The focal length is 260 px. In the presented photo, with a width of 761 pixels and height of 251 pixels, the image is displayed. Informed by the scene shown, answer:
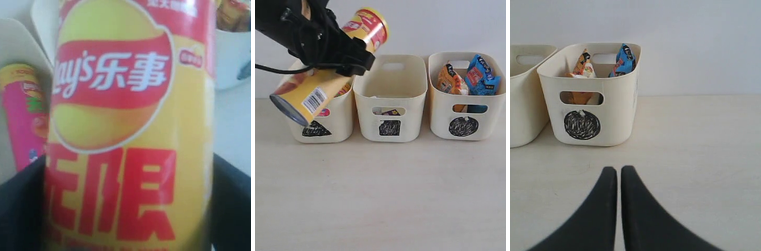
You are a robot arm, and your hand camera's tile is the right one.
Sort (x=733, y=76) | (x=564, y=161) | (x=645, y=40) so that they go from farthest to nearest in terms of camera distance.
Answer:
(x=733, y=76)
(x=645, y=40)
(x=564, y=161)

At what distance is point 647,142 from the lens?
0.513 m

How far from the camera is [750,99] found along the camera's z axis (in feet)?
2.249

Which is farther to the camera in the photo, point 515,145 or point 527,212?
point 515,145

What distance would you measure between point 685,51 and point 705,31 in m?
0.063

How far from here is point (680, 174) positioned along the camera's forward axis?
431mm

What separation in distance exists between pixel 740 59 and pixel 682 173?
37.3 centimetres

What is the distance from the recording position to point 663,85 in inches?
27.13

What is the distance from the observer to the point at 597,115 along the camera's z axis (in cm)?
45.0

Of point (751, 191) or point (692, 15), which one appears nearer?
point (751, 191)

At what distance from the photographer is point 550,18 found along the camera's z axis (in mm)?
597

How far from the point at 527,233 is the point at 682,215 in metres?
0.204

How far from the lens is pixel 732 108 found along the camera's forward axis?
25.24 inches

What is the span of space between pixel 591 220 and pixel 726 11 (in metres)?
0.629

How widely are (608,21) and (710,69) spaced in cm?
28.2

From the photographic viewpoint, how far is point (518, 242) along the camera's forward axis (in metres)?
0.321

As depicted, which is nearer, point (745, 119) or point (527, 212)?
point (527, 212)

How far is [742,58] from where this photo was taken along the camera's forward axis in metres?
0.650

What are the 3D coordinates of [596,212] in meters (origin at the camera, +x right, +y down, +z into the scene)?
(-0.012, 0.026, 0.079)

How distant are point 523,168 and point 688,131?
1.069 ft

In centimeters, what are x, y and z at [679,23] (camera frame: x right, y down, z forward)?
(10.1, -23.7, 60.5)

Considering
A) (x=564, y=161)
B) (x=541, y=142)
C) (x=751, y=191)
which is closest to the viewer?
(x=751, y=191)

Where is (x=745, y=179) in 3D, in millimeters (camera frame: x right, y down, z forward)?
(173, 84, 425)
